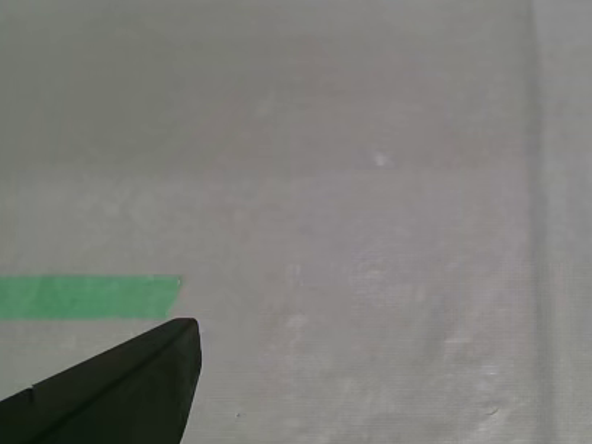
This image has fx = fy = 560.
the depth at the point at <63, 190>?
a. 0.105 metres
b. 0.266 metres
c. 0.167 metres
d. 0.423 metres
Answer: b
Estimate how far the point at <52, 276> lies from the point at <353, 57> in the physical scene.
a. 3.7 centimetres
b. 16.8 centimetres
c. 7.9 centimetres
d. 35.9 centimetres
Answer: b
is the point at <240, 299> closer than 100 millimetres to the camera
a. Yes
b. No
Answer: b
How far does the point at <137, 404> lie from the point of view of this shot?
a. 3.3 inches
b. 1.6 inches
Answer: a
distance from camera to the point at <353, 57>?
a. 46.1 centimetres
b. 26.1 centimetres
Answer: b
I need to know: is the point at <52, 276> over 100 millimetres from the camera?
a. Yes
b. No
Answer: a
